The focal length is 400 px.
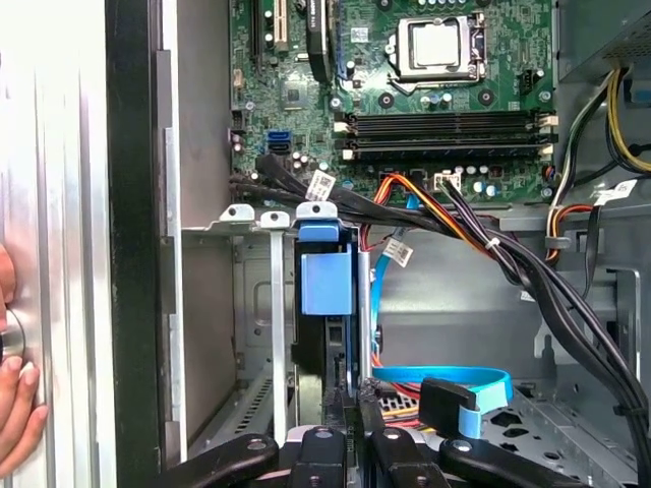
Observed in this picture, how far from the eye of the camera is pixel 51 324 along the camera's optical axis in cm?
34.6

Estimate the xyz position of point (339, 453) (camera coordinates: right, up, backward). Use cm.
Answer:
(0.3, -5.1, -9.9)

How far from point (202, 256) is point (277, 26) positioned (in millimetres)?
179

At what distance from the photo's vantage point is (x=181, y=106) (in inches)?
8.69

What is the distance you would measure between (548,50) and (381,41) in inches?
4.93

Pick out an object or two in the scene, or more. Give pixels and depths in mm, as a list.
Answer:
- disk [327, 295]: 171 mm

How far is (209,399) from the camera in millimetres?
248

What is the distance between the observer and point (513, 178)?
0.992ft

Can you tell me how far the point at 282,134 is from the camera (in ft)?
1.00

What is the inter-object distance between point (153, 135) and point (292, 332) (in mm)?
101

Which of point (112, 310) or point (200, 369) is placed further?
point (200, 369)

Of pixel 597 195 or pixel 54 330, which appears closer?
pixel 597 195

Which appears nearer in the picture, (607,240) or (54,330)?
(607,240)

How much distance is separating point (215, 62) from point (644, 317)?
1.007 ft

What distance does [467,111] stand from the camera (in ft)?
0.99

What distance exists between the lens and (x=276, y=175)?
258mm

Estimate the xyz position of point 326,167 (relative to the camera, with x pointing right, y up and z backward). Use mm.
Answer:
(0, 62, -305)

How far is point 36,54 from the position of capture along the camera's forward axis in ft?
1.12
